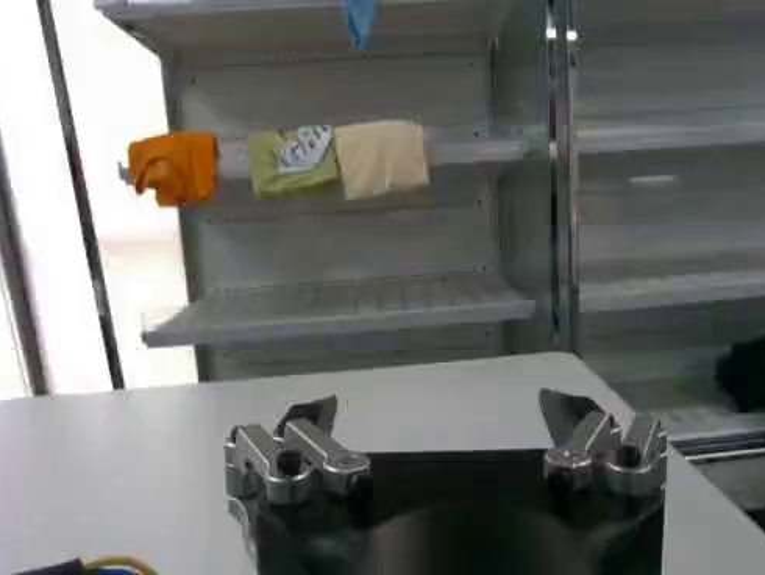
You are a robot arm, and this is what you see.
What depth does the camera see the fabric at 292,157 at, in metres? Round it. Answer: Roughly 1.11m from the viewpoint.
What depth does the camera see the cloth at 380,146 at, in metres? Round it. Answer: Roughly 1.12m from the viewpoint.
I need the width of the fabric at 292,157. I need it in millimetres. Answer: My estimate is 184mm.
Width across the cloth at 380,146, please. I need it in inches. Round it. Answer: About 7in across.
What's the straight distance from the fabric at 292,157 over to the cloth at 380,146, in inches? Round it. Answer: Roughly 7in.
